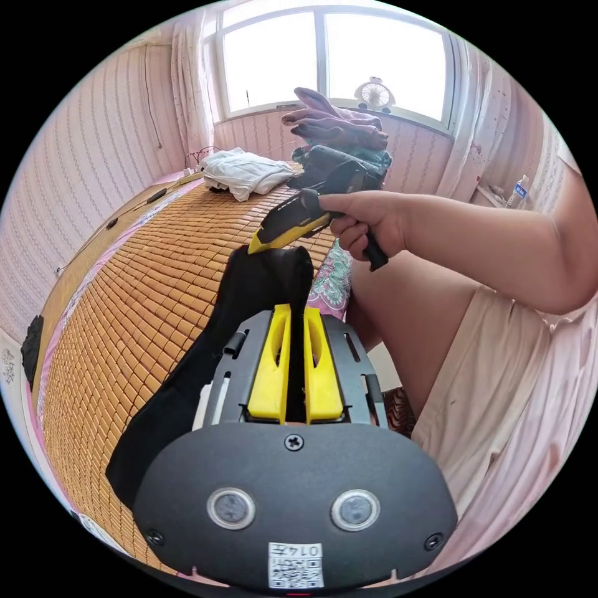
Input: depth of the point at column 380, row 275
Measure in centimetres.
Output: About 25.7 centimetres
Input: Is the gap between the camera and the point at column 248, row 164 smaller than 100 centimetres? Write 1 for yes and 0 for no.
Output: 1
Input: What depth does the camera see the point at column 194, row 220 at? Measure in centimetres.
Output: About 50.5 centimetres
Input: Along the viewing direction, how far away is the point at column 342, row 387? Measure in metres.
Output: About 0.068 metres
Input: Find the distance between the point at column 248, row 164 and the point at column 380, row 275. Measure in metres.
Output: About 0.677 metres
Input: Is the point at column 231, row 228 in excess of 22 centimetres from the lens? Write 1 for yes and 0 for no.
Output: 1
